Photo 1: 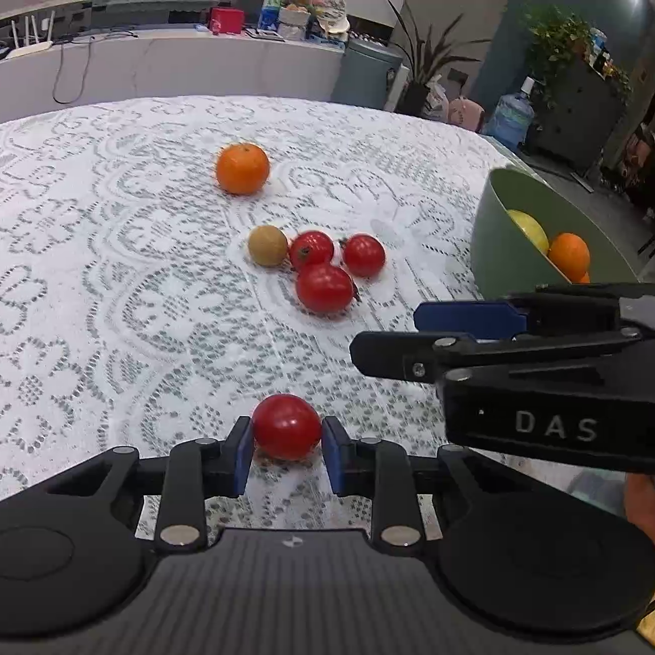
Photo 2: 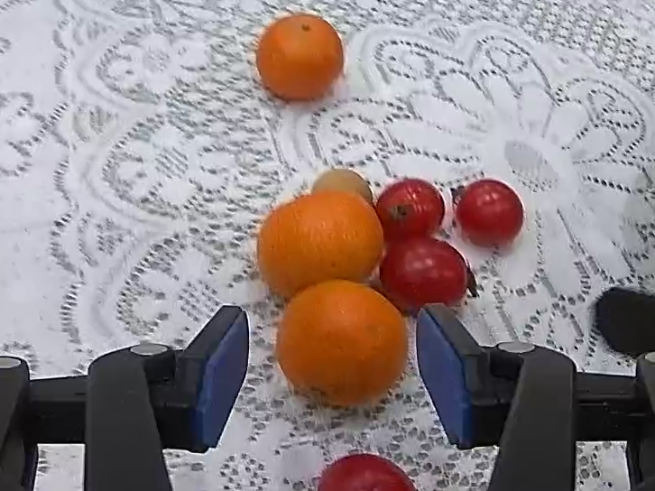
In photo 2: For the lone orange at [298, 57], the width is 0.043 m.
